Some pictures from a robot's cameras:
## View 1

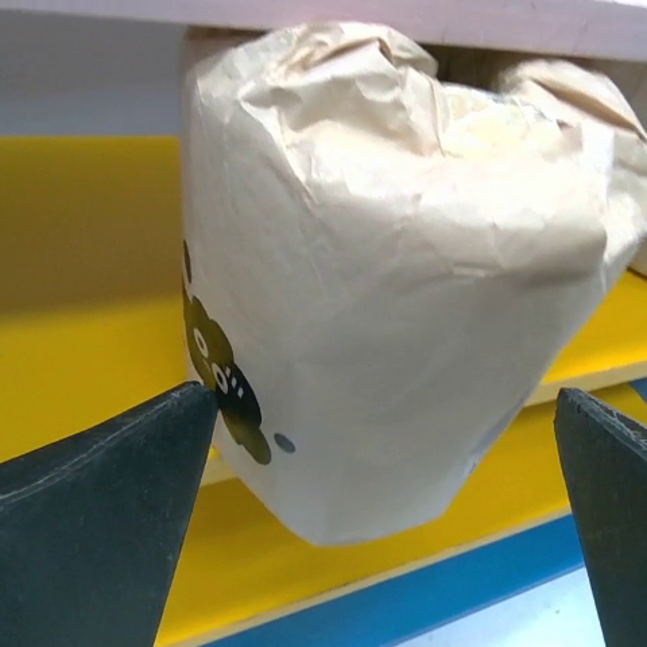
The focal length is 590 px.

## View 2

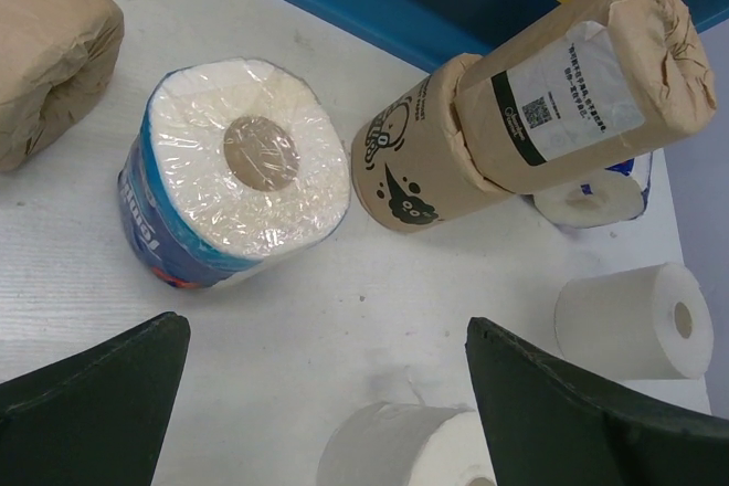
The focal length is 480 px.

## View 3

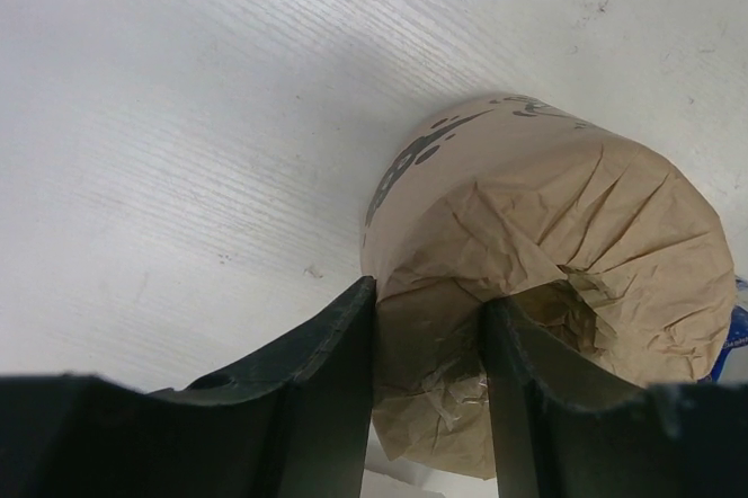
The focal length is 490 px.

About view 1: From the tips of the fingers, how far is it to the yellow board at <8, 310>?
13.6 cm, roughly.
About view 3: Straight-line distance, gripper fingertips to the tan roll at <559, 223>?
My estimate: 4.7 cm.
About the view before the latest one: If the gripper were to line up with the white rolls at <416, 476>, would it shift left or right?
Looks like right.
